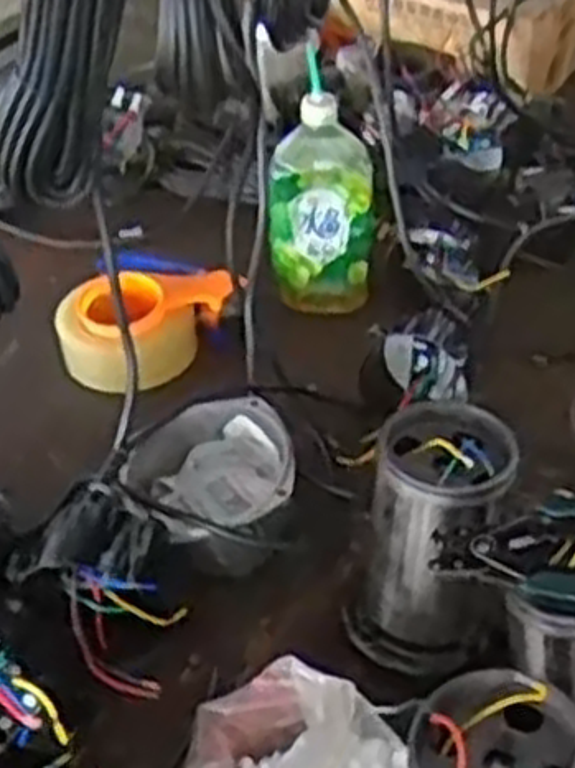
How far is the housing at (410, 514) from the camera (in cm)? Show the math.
Edges: (462, 401), (409, 677)
True size ≈ 19.0 cm
Size in the image = √((462 - 409)² + (677 - 401)²) = 281 px
Focal length ≈ 1170 px
Depth = focal length × true size / size in the image = 1170 × 19.0 / 281 = 79.1 cm
